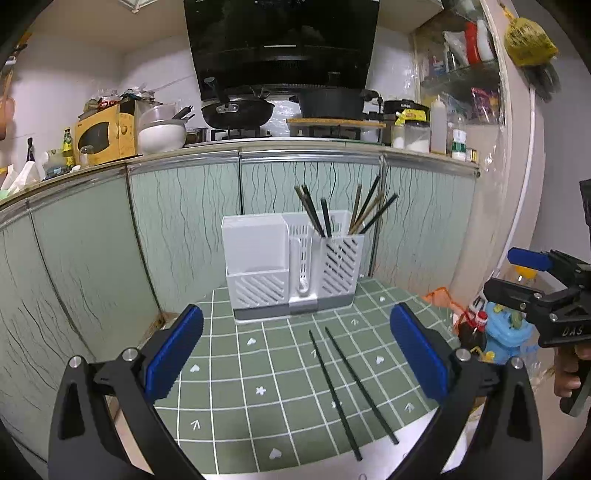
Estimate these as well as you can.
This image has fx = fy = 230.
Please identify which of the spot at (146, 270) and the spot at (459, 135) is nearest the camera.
The spot at (459, 135).
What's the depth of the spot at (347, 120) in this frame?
75.7 cm.
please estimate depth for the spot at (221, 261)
79.3 cm.
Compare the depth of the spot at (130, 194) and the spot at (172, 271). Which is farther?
The spot at (172, 271).
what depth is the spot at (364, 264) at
79.6 cm.
